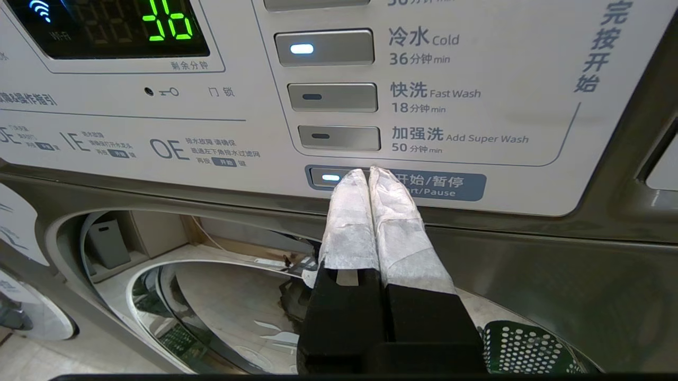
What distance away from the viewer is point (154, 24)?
0.112 m

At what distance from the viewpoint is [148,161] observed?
0.533 feet

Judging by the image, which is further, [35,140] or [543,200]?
[35,140]

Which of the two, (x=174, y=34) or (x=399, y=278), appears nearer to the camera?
(x=399, y=278)

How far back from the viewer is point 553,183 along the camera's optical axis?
0.118 meters

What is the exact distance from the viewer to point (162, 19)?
11.0 cm

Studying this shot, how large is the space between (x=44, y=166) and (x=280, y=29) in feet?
0.595

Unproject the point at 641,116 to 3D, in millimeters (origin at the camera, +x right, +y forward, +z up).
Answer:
(85, 96, 21)

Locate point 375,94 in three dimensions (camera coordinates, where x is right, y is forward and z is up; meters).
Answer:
(0.011, 0.108, 0.030)

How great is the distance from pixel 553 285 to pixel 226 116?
0.533 ft

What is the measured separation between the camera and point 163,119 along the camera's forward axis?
14.0 centimetres

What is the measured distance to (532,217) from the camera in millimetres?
132

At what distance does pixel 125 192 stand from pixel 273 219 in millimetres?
93

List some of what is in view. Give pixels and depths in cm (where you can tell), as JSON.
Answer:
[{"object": "green display", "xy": [170, 20], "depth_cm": 10.9}, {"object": "cold-water button", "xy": [324, 47]}]

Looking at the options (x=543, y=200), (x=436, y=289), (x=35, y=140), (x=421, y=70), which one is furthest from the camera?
(x=35, y=140)

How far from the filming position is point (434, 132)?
11.4 cm

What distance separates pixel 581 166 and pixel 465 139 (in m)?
0.039

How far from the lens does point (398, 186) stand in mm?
120
